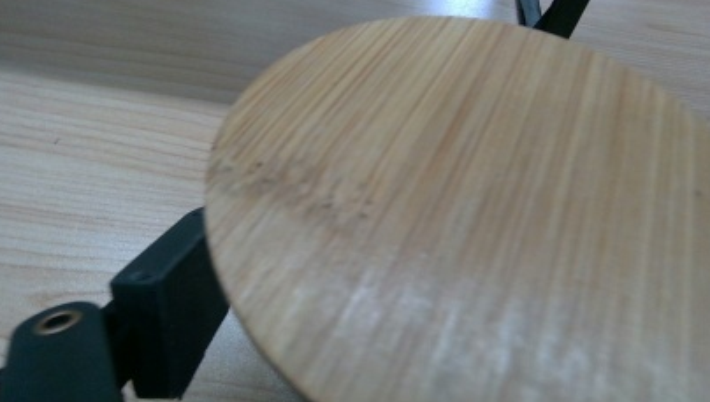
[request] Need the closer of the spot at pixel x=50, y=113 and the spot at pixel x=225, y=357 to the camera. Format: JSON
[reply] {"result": "spot at pixel x=225, y=357"}
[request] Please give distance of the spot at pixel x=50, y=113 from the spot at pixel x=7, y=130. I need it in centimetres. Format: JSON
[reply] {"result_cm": 1.8}
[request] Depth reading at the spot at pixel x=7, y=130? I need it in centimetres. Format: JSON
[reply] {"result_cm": 17.6}
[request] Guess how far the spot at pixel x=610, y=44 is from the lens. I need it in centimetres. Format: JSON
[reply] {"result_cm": 24.2}
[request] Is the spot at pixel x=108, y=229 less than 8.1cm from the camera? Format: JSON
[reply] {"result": false}
